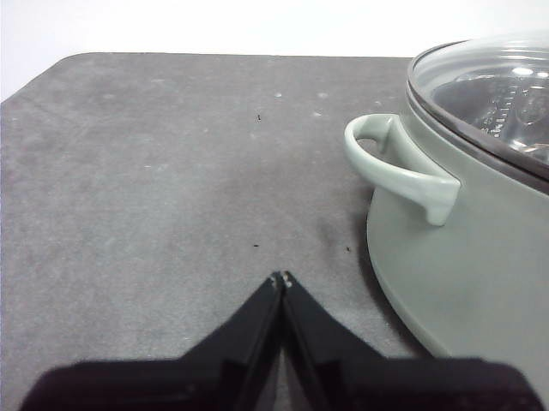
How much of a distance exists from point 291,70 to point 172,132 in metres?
0.281

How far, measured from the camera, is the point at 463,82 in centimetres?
26.4

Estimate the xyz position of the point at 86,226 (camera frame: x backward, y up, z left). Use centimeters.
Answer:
(-31.8, -1.7, 15.8)

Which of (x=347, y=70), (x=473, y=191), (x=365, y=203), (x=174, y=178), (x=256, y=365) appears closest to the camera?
(x=256, y=365)

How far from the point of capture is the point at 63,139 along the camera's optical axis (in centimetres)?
43.9

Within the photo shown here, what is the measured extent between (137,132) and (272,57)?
0.350 m

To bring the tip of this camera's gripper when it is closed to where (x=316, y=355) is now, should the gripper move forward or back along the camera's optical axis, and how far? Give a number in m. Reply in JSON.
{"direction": "back", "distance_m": 0.054}

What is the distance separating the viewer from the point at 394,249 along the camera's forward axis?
0.220m

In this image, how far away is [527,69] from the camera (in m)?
0.278

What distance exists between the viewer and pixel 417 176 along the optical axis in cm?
16.7

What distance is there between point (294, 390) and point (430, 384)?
0.184 feet

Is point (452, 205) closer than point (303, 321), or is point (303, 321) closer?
point (303, 321)

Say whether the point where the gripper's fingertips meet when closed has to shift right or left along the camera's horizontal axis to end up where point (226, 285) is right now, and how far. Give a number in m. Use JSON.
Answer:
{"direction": "left", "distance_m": 0.038}

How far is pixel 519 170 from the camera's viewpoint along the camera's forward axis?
0.143 m

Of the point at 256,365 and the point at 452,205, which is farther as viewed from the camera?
the point at 452,205

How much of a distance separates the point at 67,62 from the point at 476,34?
2.385ft

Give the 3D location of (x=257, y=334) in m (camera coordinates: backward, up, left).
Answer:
(-0.088, -0.029, 0.005)

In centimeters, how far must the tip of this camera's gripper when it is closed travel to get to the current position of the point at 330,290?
14.6

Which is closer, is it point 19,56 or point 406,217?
point 406,217

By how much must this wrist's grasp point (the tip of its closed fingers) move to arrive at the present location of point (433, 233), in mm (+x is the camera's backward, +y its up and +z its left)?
(-51, 14, -72)

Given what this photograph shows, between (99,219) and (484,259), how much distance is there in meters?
0.287

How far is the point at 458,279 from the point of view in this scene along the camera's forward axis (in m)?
0.179

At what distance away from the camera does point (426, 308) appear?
0.202 m

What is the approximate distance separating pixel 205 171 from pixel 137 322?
0.183 m

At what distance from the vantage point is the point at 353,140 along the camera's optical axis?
0.189m

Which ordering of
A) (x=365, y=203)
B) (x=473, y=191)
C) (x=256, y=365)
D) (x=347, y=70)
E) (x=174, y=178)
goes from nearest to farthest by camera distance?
1. (x=256, y=365)
2. (x=473, y=191)
3. (x=365, y=203)
4. (x=174, y=178)
5. (x=347, y=70)

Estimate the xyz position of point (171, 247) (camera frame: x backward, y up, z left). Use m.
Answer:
(-0.300, -0.032, 0.085)
